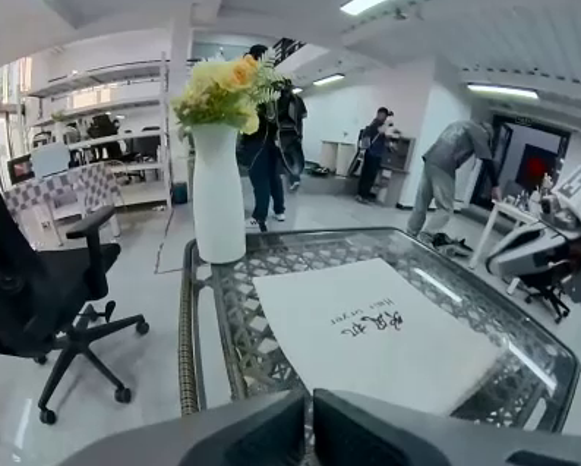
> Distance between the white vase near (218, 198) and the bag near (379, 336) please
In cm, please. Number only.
32.0
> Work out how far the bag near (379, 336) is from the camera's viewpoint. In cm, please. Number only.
24.7
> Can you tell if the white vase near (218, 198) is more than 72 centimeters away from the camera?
No.
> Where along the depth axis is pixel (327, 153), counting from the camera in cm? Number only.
531.1
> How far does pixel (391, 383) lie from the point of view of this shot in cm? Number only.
18.7
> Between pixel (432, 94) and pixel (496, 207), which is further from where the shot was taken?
pixel (432, 94)
